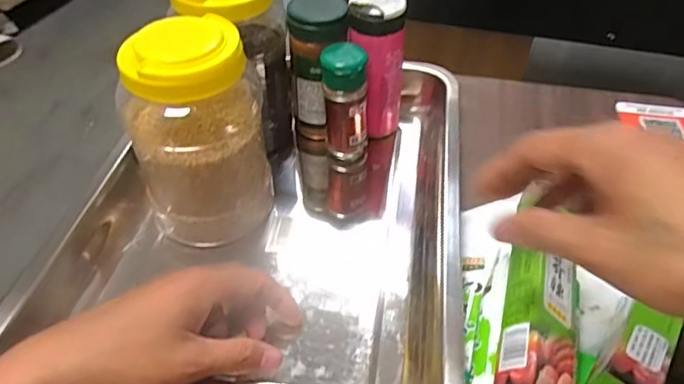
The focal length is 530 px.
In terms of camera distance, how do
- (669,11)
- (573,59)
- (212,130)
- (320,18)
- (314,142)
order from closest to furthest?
(212,130)
(320,18)
(314,142)
(669,11)
(573,59)

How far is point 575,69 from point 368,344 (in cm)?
115.0

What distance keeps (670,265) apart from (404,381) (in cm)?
19.5

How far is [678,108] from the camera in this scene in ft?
1.858

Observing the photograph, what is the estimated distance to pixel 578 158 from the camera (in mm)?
239

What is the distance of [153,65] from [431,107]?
0.946ft

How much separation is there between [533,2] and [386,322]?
3.560ft

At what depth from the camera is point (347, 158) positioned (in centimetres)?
52.1

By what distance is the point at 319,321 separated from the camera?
1.257 feet

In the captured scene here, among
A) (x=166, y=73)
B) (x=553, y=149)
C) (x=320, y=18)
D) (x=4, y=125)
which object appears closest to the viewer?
(x=553, y=149)

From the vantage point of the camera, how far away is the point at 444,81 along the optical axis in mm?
519

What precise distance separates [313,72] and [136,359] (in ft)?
0.938

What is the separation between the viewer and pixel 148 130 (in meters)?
0.392

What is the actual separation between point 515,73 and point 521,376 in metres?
1.163

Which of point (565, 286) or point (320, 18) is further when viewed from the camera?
point (320, 18)

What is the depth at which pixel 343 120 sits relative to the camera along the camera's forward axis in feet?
1.565

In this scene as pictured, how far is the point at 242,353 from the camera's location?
324mm

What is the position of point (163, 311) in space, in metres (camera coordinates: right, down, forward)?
(-0.100, 0.067, 0.300)

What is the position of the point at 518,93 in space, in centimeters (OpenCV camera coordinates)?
(20.0, -11.1, 58.7)

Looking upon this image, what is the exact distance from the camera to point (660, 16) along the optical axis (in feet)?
3.601

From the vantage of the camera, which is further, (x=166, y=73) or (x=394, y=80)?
(x=394, y=80)

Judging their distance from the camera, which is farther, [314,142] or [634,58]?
[634,58]

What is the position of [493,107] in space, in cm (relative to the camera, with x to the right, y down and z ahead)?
(16.6, -9.3, 57.3)
